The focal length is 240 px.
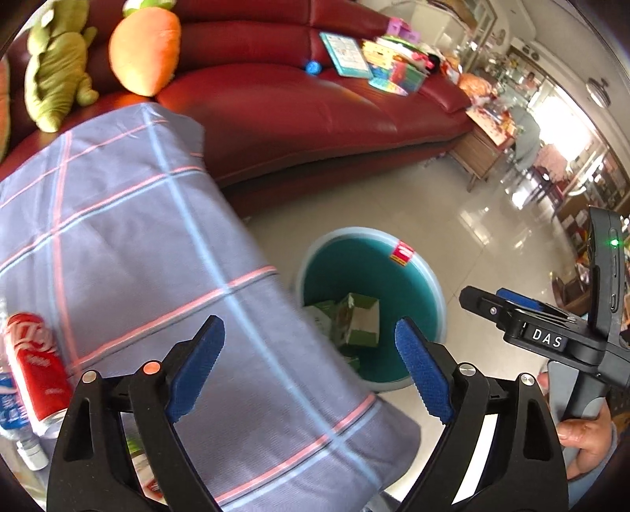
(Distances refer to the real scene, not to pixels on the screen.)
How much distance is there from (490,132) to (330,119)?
126.5 centimetres

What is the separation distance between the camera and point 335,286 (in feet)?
1.485

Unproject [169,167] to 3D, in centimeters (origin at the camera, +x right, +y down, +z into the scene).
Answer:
(-16.8, -10.7, 24.5)

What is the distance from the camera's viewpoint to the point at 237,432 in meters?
0.137

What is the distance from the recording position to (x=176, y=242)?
20.3cm

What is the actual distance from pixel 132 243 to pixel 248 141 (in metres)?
0.361

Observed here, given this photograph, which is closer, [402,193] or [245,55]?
[245,55]

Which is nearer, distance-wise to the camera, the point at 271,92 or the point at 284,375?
the point at 284,375

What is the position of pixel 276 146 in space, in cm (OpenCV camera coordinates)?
(-7.2, -24.7, 50.6)

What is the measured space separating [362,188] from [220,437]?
3.634 ft

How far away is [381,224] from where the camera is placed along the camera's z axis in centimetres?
100.0

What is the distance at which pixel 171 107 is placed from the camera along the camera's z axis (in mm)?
447

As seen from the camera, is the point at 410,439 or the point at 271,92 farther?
the point at 271,92

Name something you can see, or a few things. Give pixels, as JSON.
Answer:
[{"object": "red can", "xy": [37, 366]}, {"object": "plastic bottle", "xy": [10, 401]}]

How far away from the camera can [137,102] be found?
1.494 ft

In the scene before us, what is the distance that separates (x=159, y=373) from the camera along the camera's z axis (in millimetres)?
64

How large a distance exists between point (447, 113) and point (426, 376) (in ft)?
5.042

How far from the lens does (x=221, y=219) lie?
0.750ft
